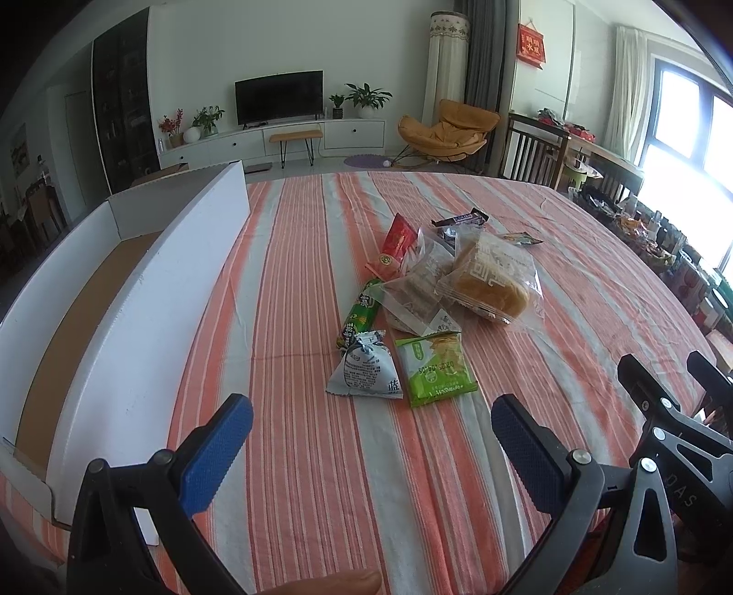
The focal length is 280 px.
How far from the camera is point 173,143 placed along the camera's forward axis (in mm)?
2014

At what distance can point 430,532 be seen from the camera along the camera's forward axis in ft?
0.456

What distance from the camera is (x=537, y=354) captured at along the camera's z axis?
9.63 inches

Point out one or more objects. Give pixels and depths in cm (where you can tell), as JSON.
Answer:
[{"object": "white cardboard box", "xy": [150, 292], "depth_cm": 16.7}, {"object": "grey-blue pouch", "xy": [366, 368], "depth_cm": 19.2}, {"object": "clear-wrapped pastry", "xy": [412, 292]}, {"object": "striped tablecloth", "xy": [298, 365], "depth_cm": 23.0}]

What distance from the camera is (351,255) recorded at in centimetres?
34.9

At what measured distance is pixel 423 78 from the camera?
2.113 metres

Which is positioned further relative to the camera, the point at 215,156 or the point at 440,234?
the point at 215,156

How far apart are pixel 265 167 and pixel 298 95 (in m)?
0.818

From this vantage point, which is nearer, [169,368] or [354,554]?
[354,554]

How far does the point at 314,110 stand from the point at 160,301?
113.50 inches

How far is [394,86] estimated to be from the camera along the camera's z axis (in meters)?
2.152

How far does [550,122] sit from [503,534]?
272.3 centimetres

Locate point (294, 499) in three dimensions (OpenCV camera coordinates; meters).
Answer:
(-0.050, 0.122, 0.153)

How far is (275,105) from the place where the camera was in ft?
6.855

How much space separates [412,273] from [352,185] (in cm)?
36.3

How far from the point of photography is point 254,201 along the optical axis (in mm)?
479

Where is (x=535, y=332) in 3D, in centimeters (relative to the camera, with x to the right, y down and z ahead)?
(17.8, 1.9, 26.6)

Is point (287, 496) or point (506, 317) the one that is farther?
point (506, 317)
